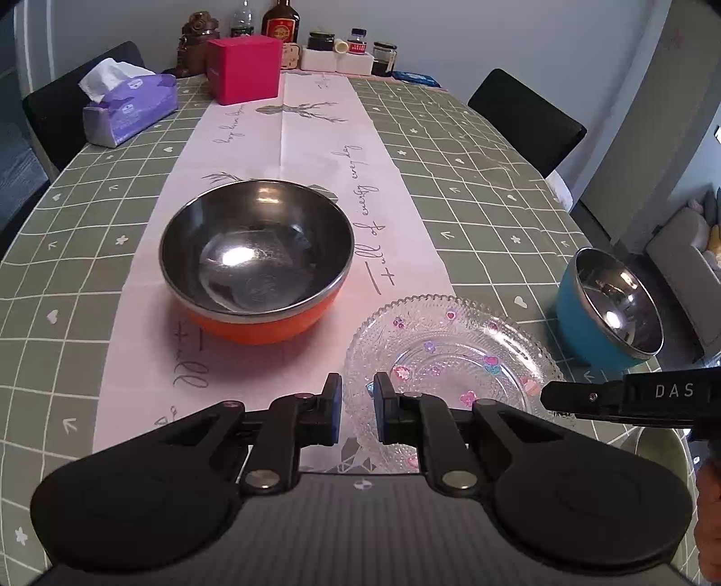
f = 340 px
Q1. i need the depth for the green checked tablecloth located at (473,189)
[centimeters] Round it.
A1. 43 centimeters

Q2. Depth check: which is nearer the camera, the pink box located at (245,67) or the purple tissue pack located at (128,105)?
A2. The purple tissue pack

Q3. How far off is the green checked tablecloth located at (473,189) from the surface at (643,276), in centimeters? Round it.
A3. 237 centimeters

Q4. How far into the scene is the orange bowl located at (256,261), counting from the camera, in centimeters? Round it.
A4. 23 centimeters

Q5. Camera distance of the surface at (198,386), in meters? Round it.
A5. 0.20 meters

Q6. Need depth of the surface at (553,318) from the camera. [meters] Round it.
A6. 0.31 meters

